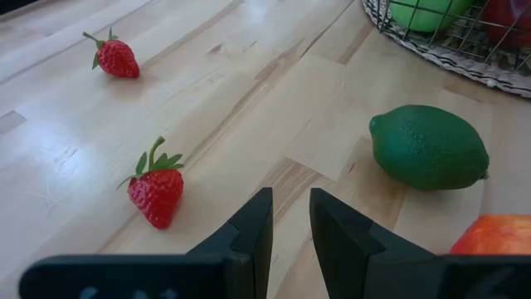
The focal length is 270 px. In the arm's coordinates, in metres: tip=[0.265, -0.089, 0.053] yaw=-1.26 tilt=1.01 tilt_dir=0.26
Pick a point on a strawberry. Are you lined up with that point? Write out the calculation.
Strawberry: at (156, 190)
Spot straight below the gripper: (277, 248)
Gap right in the picture: about -0.071 m
Gap up in the picture: about 0.025 m
Picture right, in the arm's axes = (cos(yaw), sin(yaw)) = (cos(-1.26), sin(-1.26)) = (0.306, -0.952)
Picture up, in the arm's axes = (-sin(yaw), cos(yaw)) = (0.952, 0.306)
Move = gap right * picture right + gap up * picture up = -0.071 * (0.306, -0.952) + 0.025 * (0.952, 0.306) = (0.002, 0.075) m
New position = tip + move = (0.265, -0.089) + (0.002, 0.075) = (0.267, -0.014) m
Length of the move = sqrt(0.002^2 + 0.075^2) = 0.075 m
Lined up (within 0.02 m)? 0.075 >= 0.02, so no
